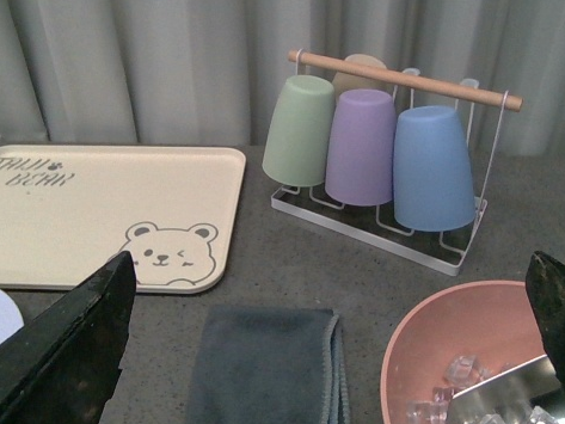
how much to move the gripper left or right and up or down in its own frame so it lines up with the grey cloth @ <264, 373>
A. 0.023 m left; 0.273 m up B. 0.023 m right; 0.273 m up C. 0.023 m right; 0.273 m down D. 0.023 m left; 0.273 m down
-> D
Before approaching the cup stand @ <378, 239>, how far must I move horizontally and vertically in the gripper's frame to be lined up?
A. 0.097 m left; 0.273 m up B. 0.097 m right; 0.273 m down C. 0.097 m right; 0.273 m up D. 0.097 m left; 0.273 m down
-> B
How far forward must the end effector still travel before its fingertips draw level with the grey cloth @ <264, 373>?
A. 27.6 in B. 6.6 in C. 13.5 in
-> B
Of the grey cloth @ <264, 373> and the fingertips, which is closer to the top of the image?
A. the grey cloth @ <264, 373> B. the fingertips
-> B
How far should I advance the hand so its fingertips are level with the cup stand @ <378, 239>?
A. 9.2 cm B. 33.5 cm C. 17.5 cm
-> B
